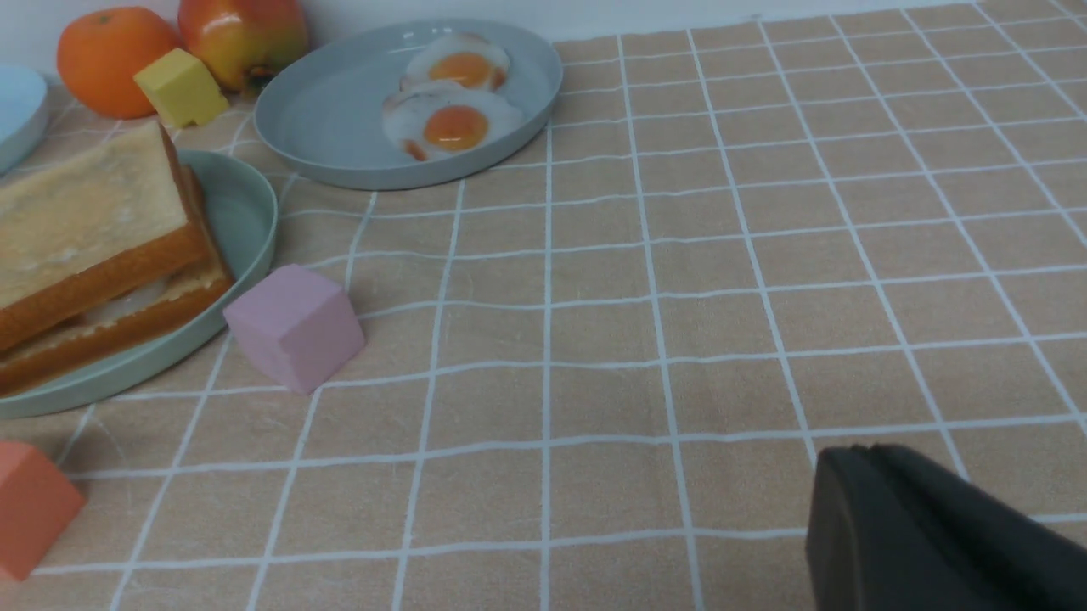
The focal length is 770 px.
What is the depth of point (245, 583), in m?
0.258
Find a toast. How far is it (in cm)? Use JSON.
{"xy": [99, 223], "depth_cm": 34.0}
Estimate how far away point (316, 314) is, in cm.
30.6
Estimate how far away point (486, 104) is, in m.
0.461
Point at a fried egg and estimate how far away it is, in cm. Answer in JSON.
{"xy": [462, 58], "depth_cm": 50.8}
